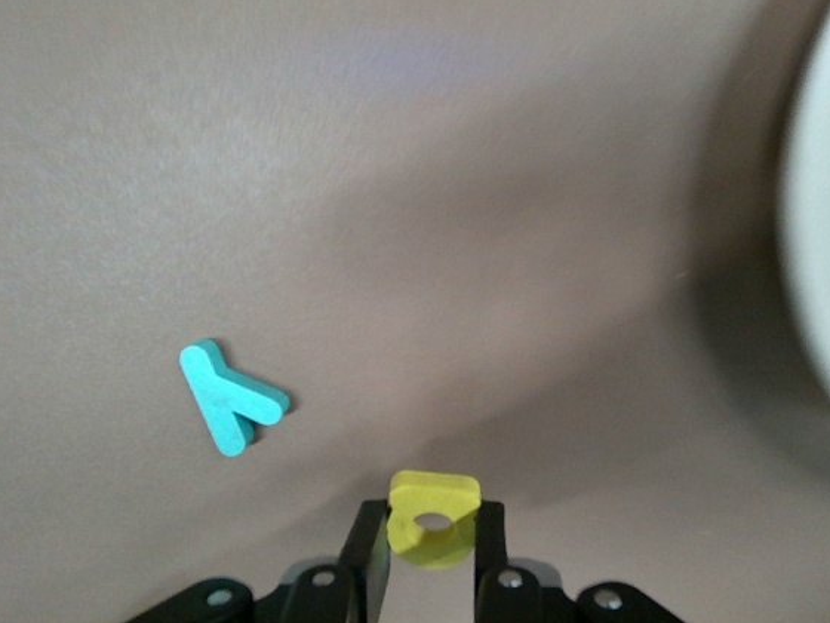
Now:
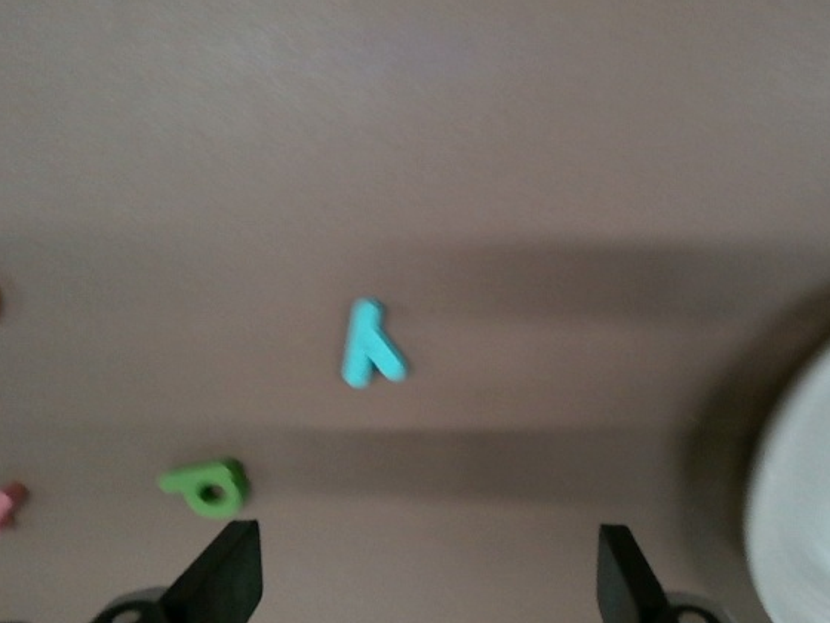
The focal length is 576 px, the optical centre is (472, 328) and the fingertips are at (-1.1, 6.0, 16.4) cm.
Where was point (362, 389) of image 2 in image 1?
[249, 453]
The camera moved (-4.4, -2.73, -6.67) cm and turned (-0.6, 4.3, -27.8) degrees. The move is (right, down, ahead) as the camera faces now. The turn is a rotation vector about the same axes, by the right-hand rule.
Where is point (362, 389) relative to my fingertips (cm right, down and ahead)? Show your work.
In image 1: (249, 453)
Lens distortion: small
With the camera's turn undone = (249, 453) rotated by (0.6, -4.3, 27.8) degrees = (167, 318)
Parallax in x = 167 - 362 = -195 px
Pixels from centre = 167 - 472 = -305 px
Depth = (focal length * move right - pixels from centre * move ahead) / parallax = (576 * (-4.4) - (-305) * (-6.67)) / (-195) = (-2534.4 - 2034.35) / (-195) = -4568.75 / (-195) = 23.4 cm
Right of the camera = (x - centre x) * depth / focal length = (362 - 472) * 23.4 / 576 = -4.5 cm
Down from the camera = (y - centre y) * depth / focal length = (389 - 328) * 23.4 / 576 = 2.5 cm
Offset = (right, down, depth) - fingertips = (-4.5, 2.5, 23.4) - (-1.1, 6.0, 16.4) = (-3.4, -3.5, 7.0) cm
Would closing now pinch that exact spot? no
